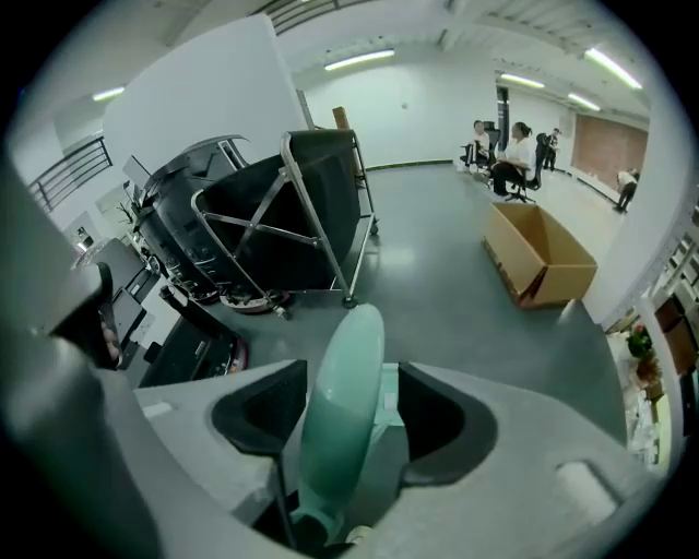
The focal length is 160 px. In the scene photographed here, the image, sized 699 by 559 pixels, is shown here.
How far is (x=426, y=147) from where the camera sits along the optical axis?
2.64 metres

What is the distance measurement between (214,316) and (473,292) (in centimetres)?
185.1

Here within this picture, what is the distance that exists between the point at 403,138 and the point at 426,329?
368.4 cm

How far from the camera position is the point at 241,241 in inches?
22.77

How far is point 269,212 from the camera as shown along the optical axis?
466mm

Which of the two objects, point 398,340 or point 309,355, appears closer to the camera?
point 398,340

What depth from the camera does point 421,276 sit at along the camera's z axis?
937mm

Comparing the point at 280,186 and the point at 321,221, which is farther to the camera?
the point at 321,221

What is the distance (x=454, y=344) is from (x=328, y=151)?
944mm

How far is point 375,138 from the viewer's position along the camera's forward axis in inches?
107.26

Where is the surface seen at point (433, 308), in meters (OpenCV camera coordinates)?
(0.416, 0.143, 0.776)

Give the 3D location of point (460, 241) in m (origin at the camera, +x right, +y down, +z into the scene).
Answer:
(0.808, -0.282, 1.068)

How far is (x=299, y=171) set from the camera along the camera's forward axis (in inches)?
14.17

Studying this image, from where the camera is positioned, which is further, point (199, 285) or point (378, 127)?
point (378, 127)

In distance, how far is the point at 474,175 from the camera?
79.75 inches

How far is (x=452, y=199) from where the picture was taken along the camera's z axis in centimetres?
157.5

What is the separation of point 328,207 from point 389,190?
6.144 feet

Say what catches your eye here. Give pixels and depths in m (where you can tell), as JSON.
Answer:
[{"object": "black folding cart", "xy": [294, 207], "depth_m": 0.453}, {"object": "handle", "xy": [341, 404]}]
